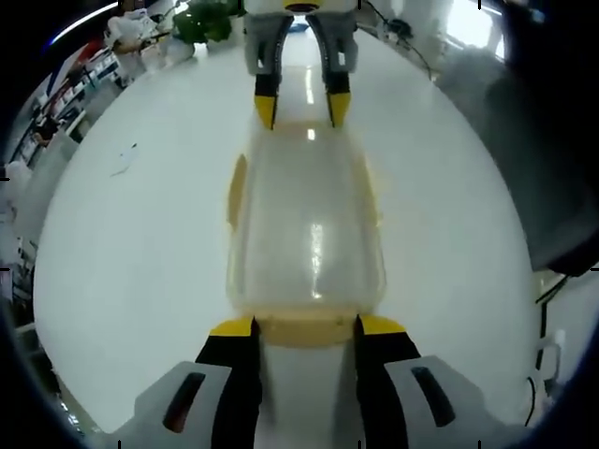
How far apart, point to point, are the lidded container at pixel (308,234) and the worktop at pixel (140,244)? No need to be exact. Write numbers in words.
Seventeen centimetres

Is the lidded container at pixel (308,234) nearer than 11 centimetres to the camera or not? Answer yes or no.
No

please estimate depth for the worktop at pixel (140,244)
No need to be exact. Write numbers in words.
Fifteen centimetres

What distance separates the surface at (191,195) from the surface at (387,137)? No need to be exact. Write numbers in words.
Twenty-two centimetres

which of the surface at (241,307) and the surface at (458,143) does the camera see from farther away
The surface at (458,143)

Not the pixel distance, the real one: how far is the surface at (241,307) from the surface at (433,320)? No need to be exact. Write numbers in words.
Fifteen centimetres

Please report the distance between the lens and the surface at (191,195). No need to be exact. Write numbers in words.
Seventeen centimetres

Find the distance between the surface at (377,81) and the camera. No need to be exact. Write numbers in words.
Twenty-seven centimetres

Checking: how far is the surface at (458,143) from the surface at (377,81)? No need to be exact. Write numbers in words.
Eighteen centimetres

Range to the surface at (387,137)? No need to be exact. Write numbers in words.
Twenty centimetres

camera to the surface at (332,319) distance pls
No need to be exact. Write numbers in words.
Eleven centimetres

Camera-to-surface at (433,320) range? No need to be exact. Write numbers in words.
Twelve centimetres

